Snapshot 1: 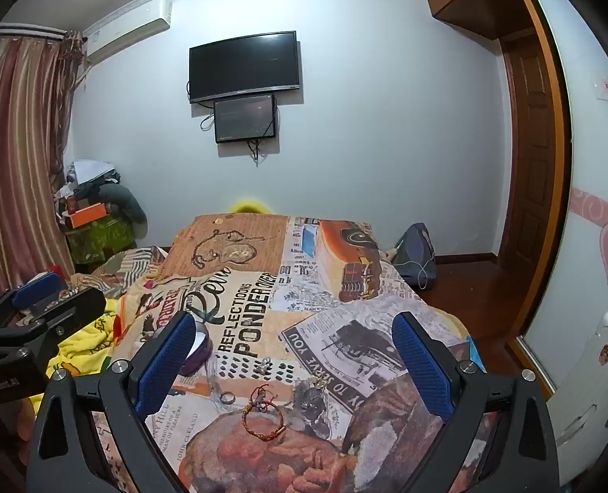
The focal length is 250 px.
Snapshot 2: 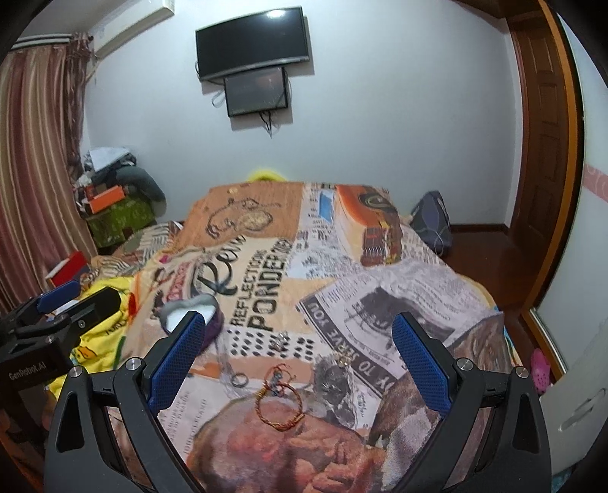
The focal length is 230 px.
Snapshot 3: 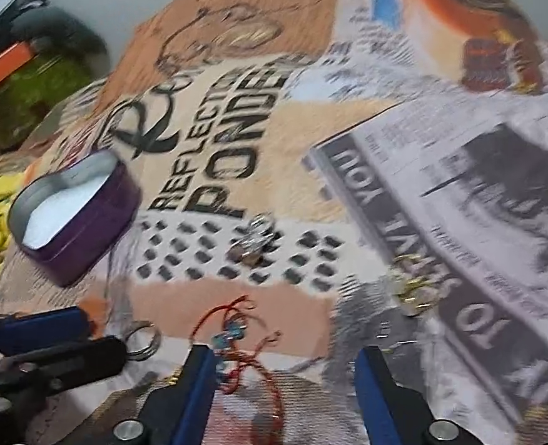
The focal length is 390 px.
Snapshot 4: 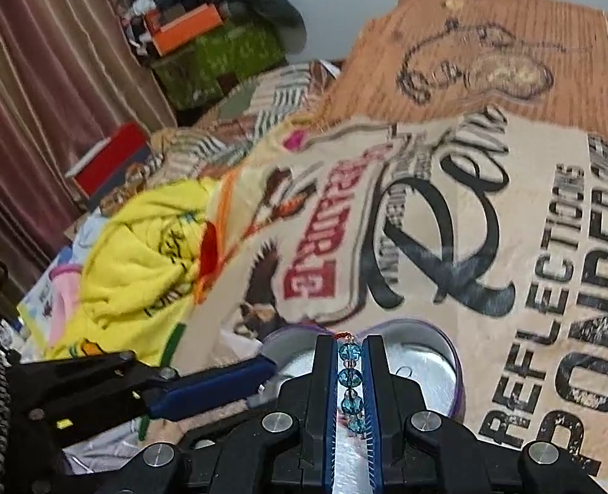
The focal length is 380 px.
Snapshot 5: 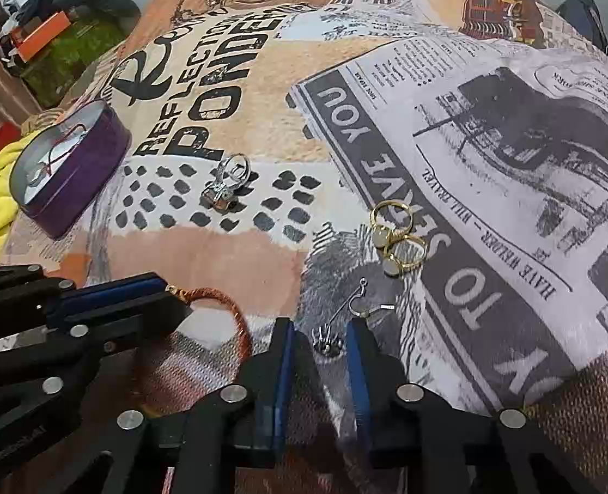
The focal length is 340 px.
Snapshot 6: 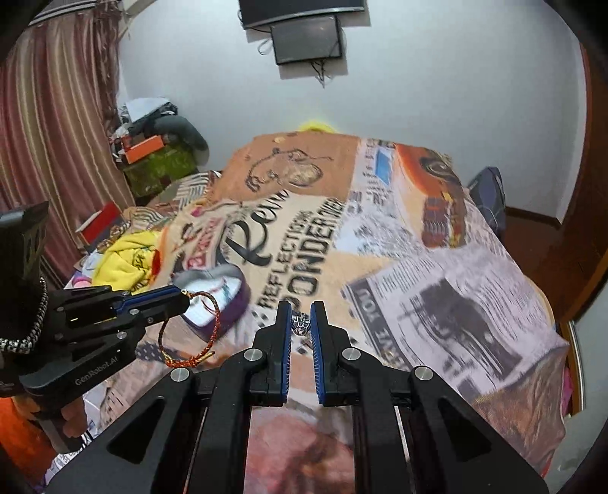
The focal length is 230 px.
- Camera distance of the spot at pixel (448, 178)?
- Somewhere near 55.7 cm.
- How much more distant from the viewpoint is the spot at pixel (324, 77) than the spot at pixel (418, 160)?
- It's 48.4 cm deeper.
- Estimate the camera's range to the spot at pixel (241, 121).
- Around 144.0 cm.
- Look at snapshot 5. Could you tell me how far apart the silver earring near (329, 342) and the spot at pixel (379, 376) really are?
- ~4.0 cm
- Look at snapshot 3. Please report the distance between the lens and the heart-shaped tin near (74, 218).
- The camera is 21.3 cm from the heart-shaped tin near (74, 218).
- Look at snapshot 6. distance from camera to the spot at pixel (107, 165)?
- Estimated at 130.4 cm.
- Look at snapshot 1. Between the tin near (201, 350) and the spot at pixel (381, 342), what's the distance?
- Close to 28.8 cm.
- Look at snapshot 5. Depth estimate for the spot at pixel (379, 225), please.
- 14.7 cm from the camera.
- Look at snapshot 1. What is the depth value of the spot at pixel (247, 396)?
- Approximately 29.8 cm.
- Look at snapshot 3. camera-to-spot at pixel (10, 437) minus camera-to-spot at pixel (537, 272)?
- Around -5.1 cm, I think.
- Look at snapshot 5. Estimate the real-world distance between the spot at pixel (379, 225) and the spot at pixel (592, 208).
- Straight line: 9.2 cm.
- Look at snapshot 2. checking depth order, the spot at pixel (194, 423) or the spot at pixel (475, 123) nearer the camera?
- The spot at pixel (194, 423) is closer to the camera.
